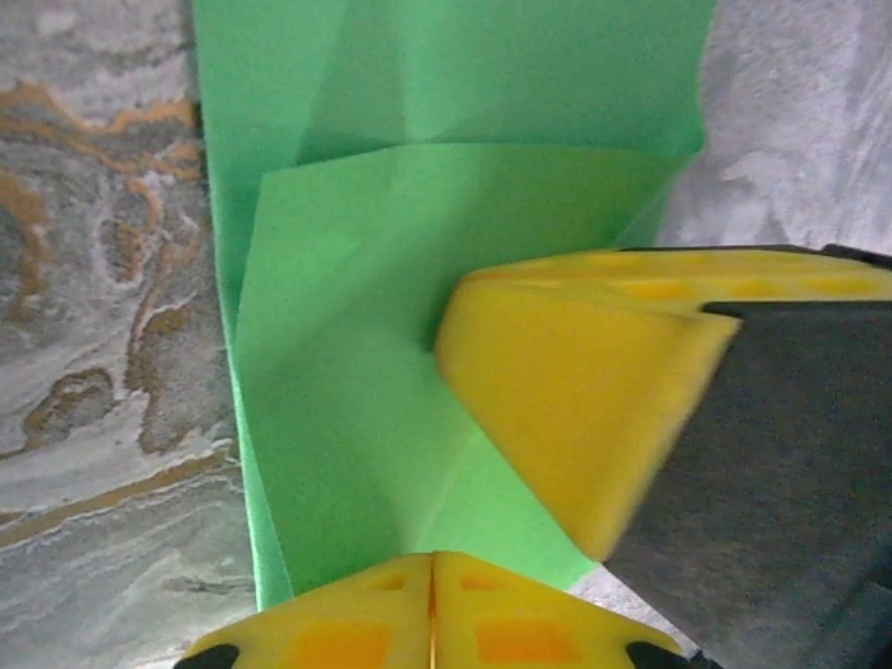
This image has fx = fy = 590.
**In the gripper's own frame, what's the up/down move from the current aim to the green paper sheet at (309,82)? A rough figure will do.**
Up 7cm.

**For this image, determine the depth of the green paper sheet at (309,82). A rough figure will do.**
6cm.

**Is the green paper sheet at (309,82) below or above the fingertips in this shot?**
Above.

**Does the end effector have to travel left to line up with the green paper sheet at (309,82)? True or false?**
True.

